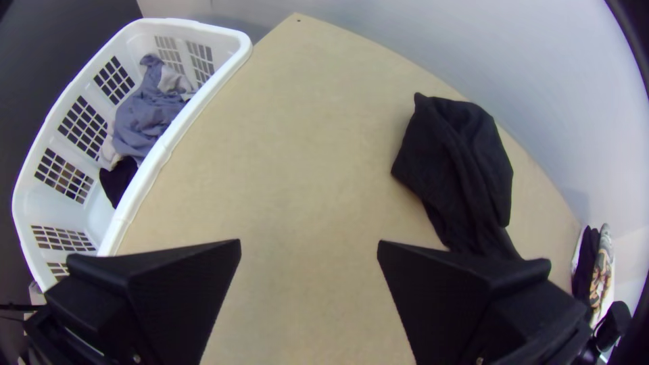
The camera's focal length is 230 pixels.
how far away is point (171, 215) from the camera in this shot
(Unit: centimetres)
23.2 cm.
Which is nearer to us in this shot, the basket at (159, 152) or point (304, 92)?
The basket at (159, 152).
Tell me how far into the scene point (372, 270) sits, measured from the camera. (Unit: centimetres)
23.9 cm.
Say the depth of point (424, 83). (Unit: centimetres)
34.0 cm.
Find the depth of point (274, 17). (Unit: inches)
20.3 in.
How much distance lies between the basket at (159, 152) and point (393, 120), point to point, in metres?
0.309 m.
